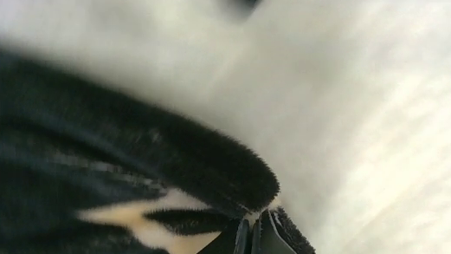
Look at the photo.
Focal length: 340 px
### gripper to the pillow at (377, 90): go left or go right?
right

### how far do I still have to push forward to be even with the pillow
Answer in millimetres. Number only.
78

